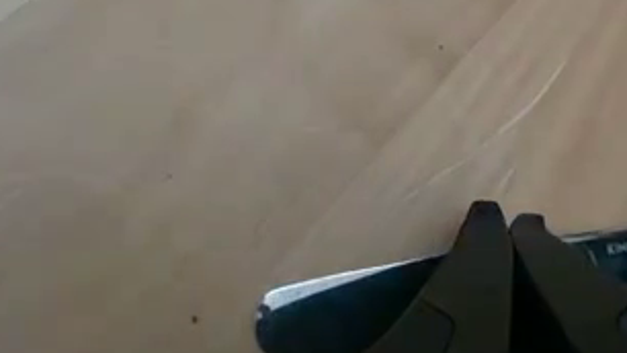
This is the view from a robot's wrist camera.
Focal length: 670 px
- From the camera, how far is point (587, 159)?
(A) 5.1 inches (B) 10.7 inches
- A
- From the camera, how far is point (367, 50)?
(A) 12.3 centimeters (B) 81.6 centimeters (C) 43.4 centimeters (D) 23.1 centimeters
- A
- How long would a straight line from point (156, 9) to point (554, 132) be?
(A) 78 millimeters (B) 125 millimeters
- A
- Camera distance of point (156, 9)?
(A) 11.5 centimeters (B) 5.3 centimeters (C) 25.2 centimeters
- A
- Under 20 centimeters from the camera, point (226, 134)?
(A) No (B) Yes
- B
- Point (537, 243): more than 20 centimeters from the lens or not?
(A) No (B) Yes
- A
